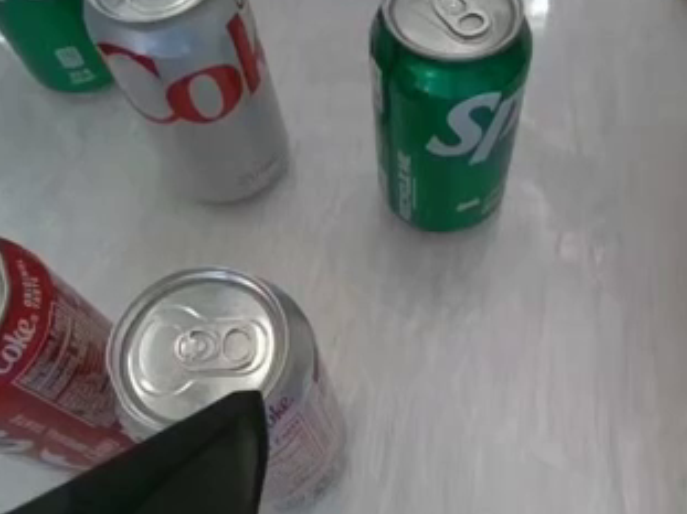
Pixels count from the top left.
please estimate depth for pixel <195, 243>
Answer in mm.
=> Depth: 383 mm.
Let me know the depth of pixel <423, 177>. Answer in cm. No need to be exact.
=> Pixel <423, 177> sits about 32 cm away.
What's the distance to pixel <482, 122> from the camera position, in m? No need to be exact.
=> 0.29 m from the camera.
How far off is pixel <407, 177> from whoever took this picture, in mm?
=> Its depth is about 329 mm.
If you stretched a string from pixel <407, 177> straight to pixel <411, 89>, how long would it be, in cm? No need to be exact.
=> I'd say 6 cm.
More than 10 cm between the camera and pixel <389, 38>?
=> Yes
